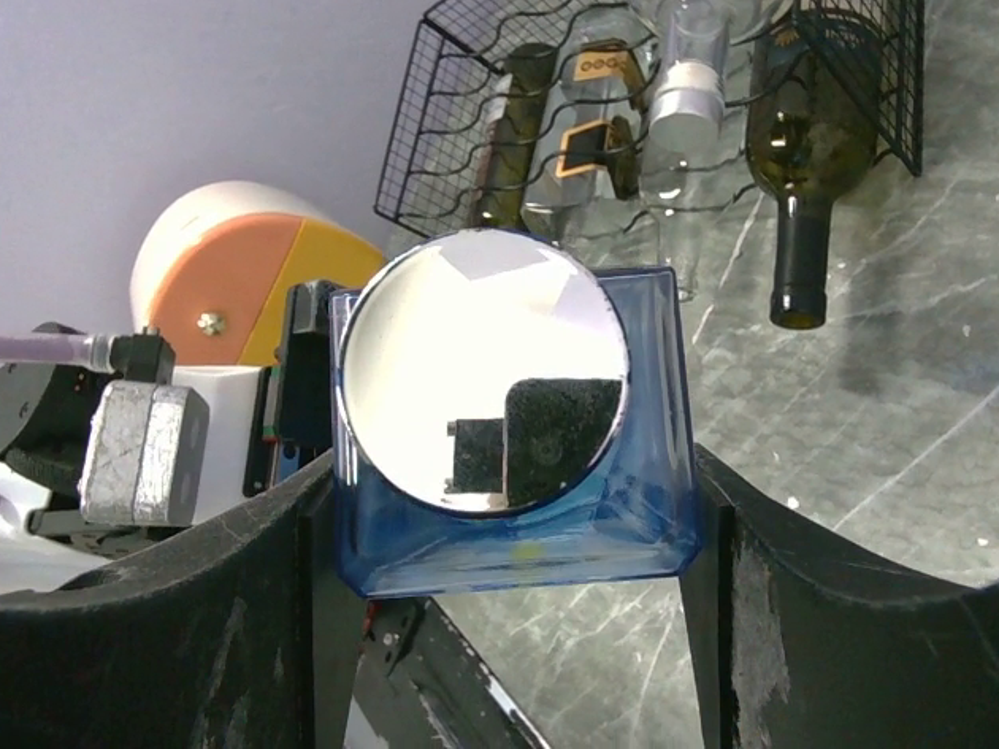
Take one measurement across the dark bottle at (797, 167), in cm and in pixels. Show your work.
Real span ≈ 6.5 cm
Opposite edges: (749, 164), (866, 173)
Apparent span = √((866 − 749)² + (173 − 164)²) = 117 px
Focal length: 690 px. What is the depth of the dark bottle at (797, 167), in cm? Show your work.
Depth = focal length × real span ÷ apparent span = 690 × 6.5 ÷ 117 = 38.3 cm
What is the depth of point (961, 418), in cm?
34.8
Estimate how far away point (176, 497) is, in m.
0.209
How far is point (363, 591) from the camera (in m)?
0.110
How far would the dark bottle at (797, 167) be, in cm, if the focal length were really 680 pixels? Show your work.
Depth = focal length × real span ÷ apparent span = 680 × 6.5 ÷ 117 = 37.8 cm
